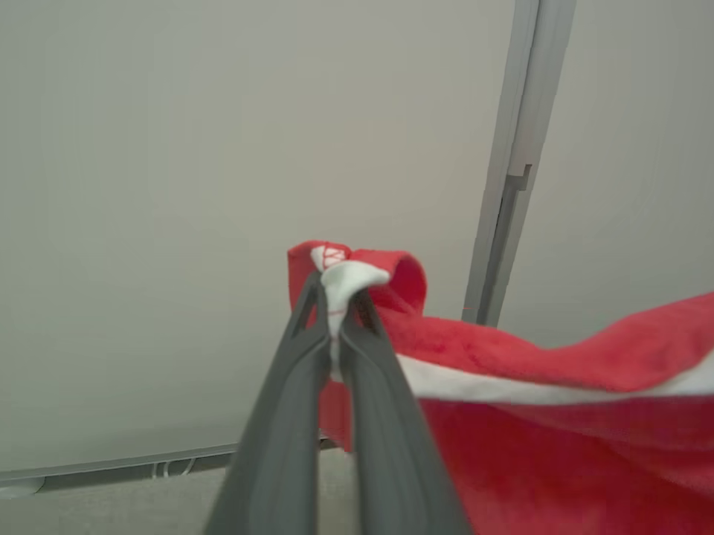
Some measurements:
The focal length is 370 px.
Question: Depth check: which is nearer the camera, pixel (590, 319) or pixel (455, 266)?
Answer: I'd say pixel (455, 266).

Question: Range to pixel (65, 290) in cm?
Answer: The camera is 42.7 centimetres from pixel (65, 290).

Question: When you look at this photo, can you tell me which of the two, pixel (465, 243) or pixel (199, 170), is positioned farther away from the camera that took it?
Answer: pixel (465, 243)

